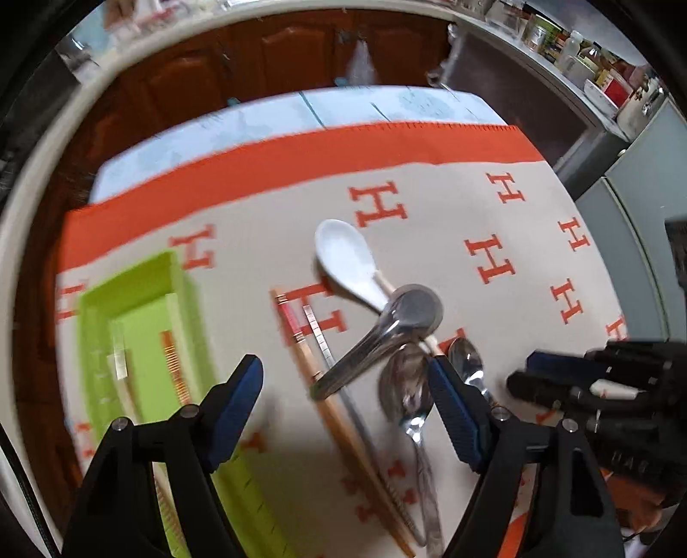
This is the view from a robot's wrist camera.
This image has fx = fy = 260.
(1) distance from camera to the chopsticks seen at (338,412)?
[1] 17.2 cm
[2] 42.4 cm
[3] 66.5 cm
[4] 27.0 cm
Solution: 1
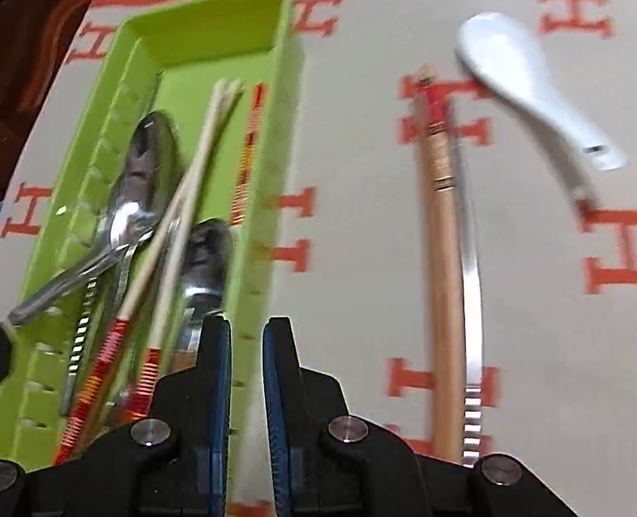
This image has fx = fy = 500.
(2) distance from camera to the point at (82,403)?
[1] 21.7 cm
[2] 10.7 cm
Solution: 1
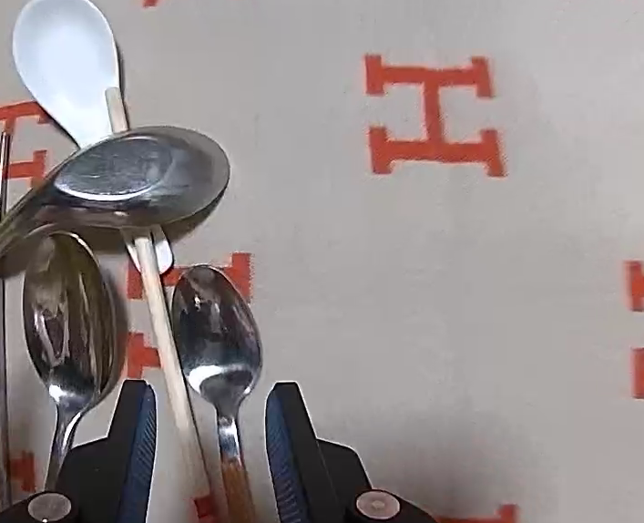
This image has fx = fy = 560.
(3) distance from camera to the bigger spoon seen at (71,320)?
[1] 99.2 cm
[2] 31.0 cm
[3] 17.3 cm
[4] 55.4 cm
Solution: 3
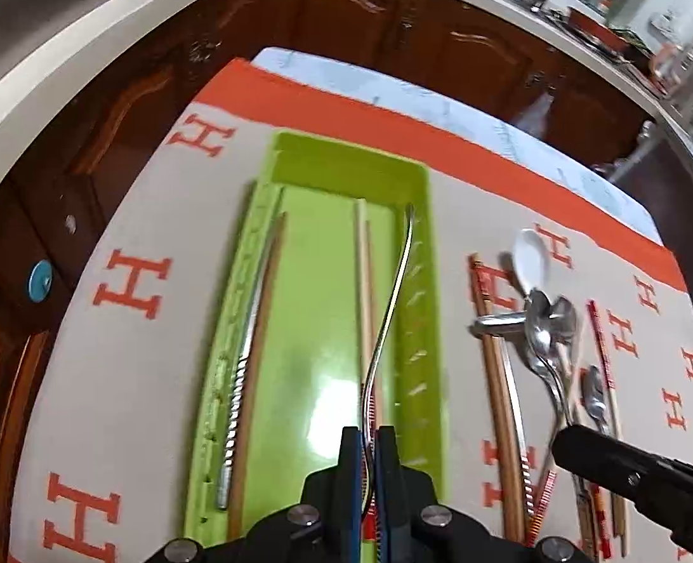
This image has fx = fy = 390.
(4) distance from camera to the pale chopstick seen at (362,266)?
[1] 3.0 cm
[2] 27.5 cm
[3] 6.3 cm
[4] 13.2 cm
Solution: 2
